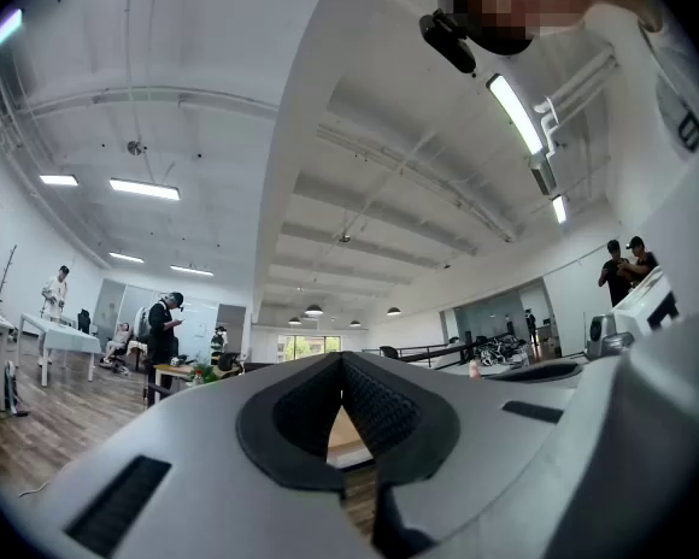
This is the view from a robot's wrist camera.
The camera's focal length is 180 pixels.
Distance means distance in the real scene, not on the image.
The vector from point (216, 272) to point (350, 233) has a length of 4.74 m.
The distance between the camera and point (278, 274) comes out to 6.21 m.
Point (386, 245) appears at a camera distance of 5.03 m.
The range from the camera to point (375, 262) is 5.89 m.
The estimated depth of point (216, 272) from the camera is 5.32 m.
